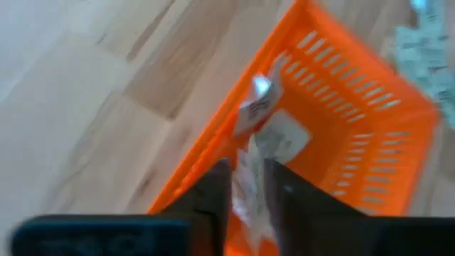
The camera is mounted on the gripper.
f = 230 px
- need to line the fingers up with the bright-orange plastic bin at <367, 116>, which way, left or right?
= right
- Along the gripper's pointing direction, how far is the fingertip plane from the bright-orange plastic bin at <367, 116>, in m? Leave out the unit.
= 0.064
